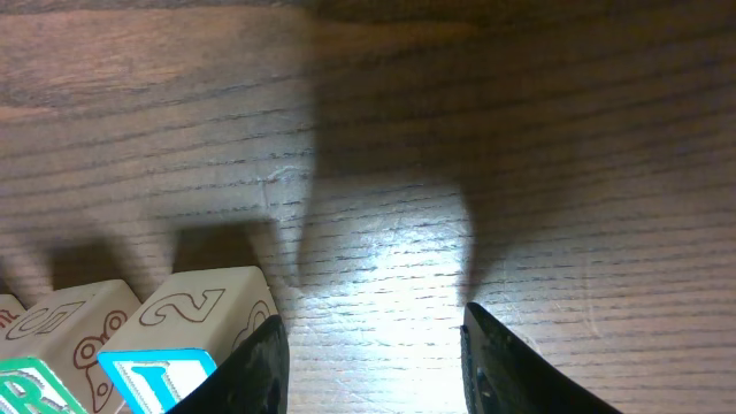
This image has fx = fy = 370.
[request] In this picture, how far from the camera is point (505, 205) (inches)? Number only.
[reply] 3.5
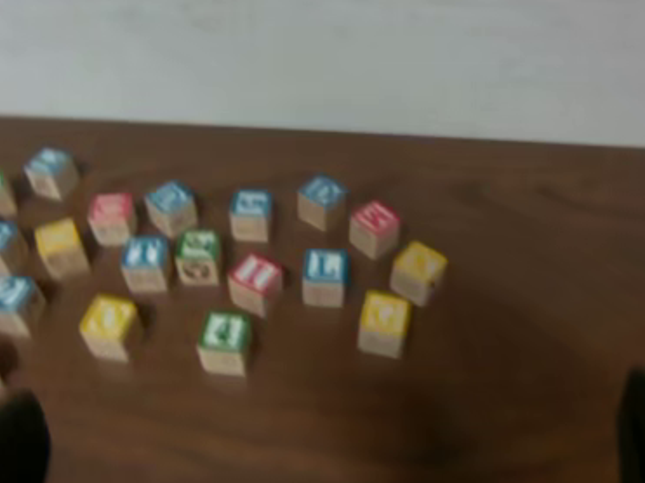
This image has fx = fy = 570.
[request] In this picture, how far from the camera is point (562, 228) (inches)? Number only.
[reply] 19.6
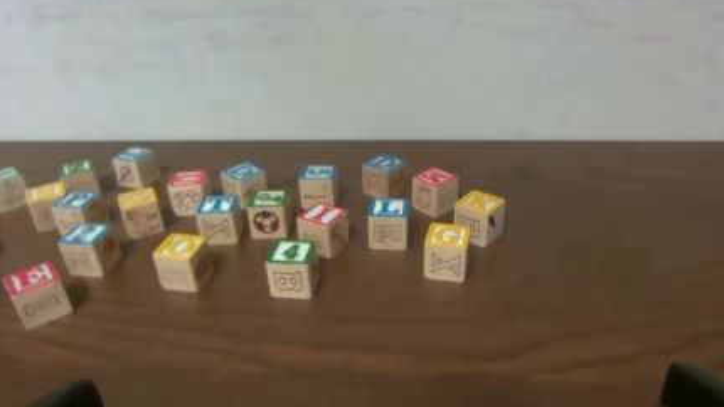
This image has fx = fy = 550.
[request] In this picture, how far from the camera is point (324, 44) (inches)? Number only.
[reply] 22.9
